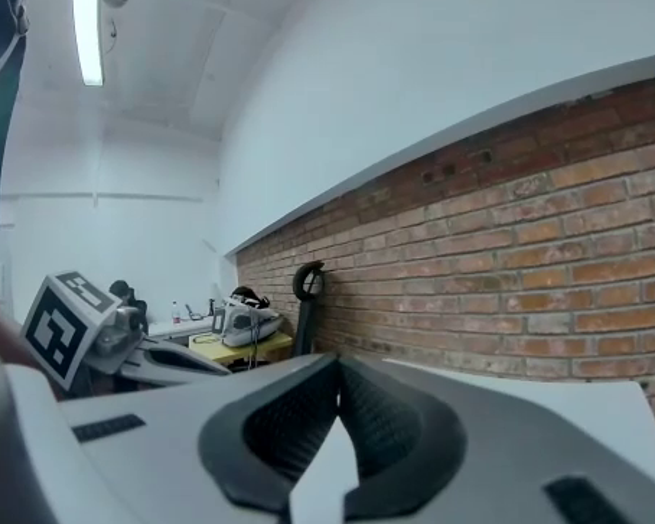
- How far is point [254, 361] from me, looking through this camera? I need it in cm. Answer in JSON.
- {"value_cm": 110.5}
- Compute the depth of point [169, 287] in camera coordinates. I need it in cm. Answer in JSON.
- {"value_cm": 198.3}
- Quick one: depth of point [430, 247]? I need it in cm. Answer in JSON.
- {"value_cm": 62.7}
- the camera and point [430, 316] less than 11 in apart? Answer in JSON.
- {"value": false}
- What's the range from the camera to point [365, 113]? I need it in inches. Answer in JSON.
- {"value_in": 24.4}
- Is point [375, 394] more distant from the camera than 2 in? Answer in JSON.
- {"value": true}
